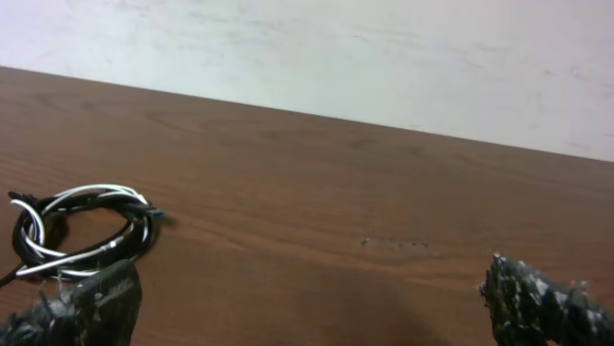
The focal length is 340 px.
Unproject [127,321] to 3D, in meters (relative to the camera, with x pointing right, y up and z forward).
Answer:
(-0.045, -0.037, 0.086)

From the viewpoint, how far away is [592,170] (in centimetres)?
53.7

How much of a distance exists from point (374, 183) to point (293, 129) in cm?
17.5

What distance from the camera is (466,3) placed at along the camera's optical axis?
19.17 inches

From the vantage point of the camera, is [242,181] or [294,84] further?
[294,84]

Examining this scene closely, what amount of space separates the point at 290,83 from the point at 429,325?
0.434 metres

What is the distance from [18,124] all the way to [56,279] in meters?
0.332

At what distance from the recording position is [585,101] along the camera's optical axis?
529mm

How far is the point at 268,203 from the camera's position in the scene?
1.280 ft

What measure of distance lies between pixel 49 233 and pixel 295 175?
0.867 ft

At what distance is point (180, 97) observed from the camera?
2.018ft

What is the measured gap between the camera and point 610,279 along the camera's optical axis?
0.341 meters

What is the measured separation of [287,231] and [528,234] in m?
0.275

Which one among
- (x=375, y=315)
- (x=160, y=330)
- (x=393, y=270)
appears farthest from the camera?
(x=393, y=270)

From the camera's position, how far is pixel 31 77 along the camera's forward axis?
24.65 inches

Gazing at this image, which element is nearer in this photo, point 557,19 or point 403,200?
point 403,200

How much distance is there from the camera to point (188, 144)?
0.482 meters

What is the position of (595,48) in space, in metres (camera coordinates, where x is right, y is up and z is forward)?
(0.418, 0.181, 0.492)

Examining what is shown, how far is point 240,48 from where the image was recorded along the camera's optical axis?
1.862ft

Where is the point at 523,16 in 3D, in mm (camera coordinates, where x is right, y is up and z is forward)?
(309, 223, 485)

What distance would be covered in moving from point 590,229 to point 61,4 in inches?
33.70

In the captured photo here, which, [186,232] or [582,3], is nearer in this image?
[186,232]

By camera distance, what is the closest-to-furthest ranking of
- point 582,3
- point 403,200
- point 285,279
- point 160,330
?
point 160,330 → point 285,279 → point 403,200 → point 582,3
